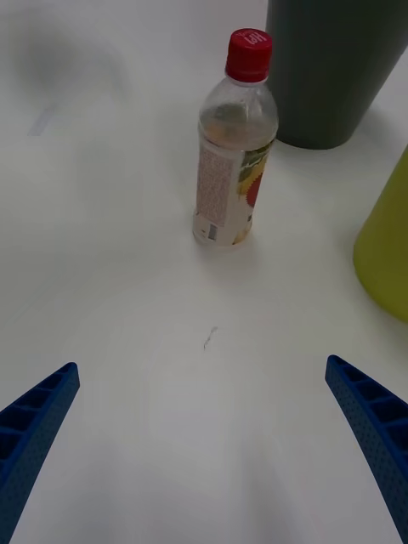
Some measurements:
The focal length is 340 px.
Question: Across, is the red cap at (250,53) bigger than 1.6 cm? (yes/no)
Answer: yes

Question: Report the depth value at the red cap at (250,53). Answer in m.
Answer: 0.220 m

